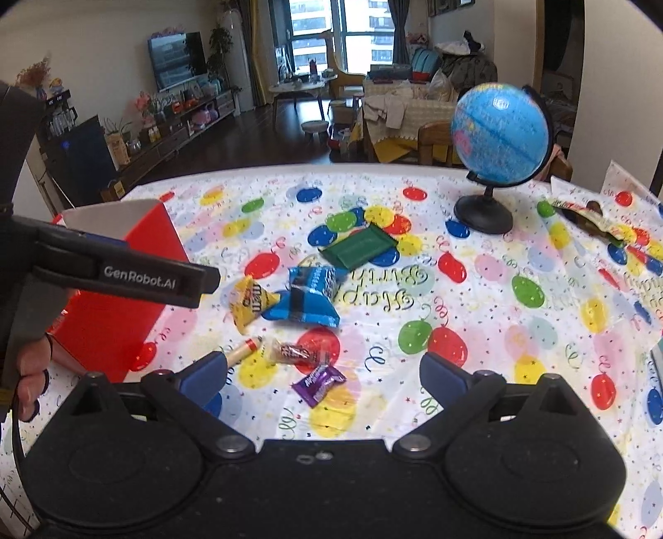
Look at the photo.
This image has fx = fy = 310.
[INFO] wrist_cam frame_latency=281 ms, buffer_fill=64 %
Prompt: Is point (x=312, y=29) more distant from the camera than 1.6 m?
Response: Yes

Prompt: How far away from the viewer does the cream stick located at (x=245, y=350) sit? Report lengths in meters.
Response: 0.29 m

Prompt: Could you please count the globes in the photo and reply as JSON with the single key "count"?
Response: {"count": 1}

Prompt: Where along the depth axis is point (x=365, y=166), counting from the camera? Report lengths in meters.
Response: 0.57 m

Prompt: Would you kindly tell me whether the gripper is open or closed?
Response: It is open.

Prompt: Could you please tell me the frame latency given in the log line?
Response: 281 ms

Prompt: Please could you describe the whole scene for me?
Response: A table with a colourful balloon-patterned cover holds several small wrapped items, a red box and a model of the Earth on a black stand. Black gripper parts and some fingers show at the edges of the view. Behind the table is a living area with a wall-mounted screen, a long low cabinet, chairs and a bright window.

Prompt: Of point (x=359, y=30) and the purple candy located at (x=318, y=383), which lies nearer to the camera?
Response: The purple candy located at (x=318, y=383)

